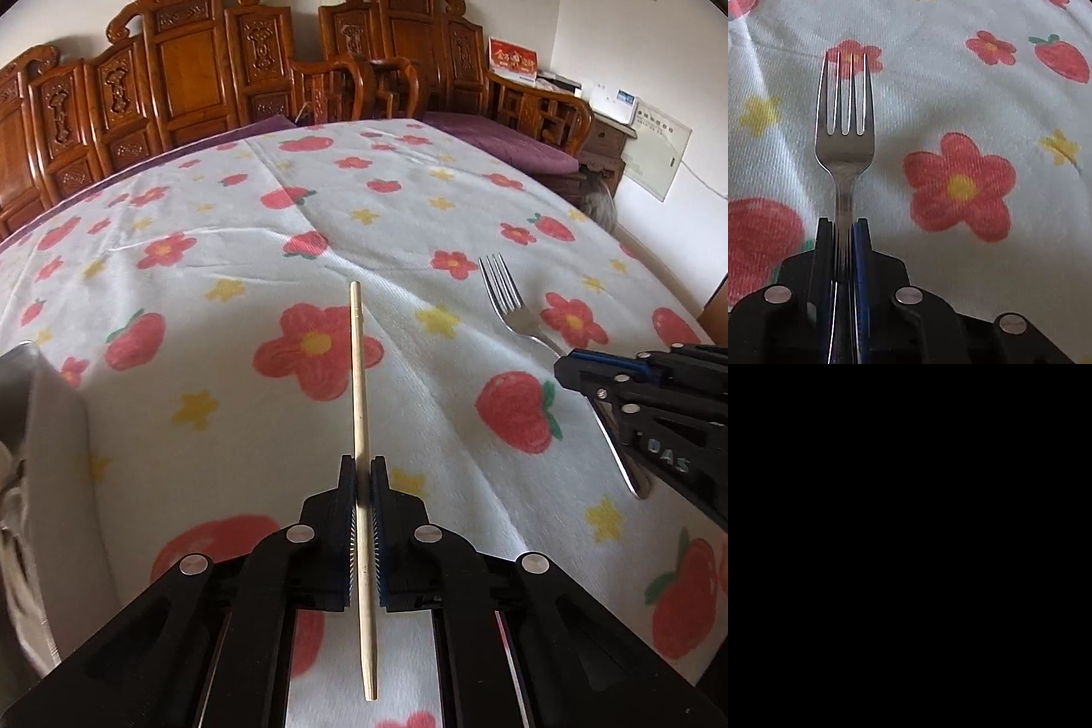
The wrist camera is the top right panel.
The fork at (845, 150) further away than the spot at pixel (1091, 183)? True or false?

false

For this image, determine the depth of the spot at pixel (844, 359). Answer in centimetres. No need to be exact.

about 9 cm

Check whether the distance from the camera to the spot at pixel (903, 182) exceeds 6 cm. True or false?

true

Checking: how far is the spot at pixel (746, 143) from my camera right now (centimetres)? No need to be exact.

about 15 cm

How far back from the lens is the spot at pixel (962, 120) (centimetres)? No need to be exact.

about 17 cm

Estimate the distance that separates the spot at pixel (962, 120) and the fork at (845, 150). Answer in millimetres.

about 66 mm

